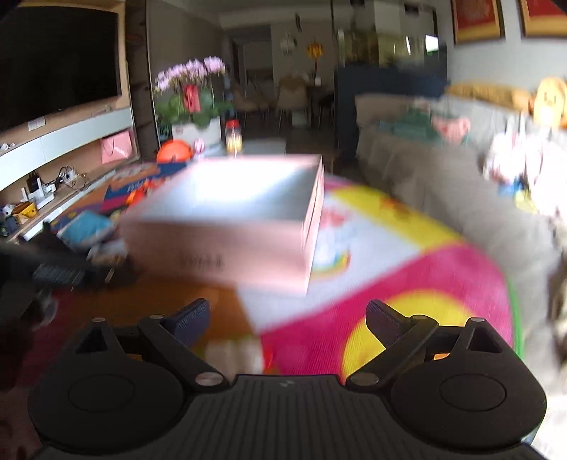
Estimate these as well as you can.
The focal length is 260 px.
the surface at column 459, row 99-the surface at column 94, row 311 closer to camera	The surface at column 94, row 311
the surface at column 167, row 114 depth (from camera)	44.5 inches
point-to-point distance the surface at column 94, row 311–the surface at column 329, row 158	66.2 inches
